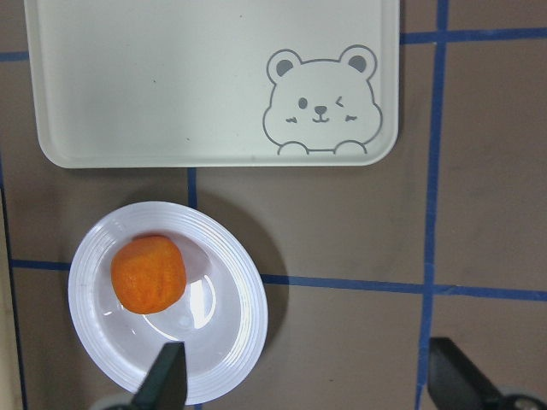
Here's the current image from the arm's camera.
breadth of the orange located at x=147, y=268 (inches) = 2.7
